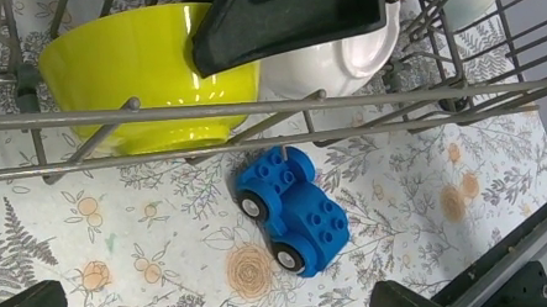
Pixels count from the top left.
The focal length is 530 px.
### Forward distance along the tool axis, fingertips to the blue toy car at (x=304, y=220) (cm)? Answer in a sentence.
The remaining forward travel before the fingers are even with the blue toy car at (x=304, y=220) is 16.2 cm.

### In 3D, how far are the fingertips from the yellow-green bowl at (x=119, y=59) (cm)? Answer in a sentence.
From the end effector fingertips to the yellow-green bowl at (x=119, y=59) it is 12.0 cm.

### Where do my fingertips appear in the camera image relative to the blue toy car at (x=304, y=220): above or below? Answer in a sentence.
In the camera image, the fingertips are below the blue toy car at (x=304, y=220).

